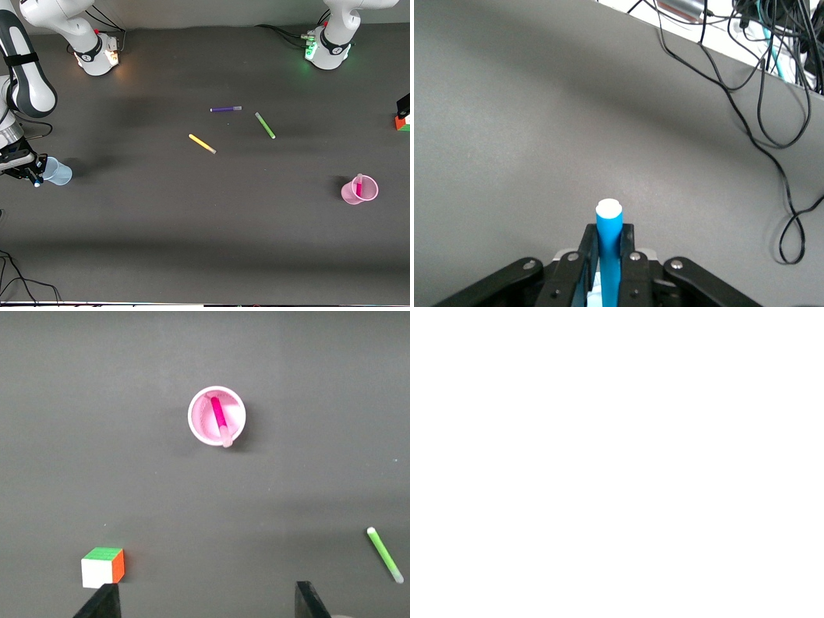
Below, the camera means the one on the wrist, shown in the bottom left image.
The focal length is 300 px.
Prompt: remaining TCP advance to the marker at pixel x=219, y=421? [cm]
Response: Approximately 33.6 centimetres.

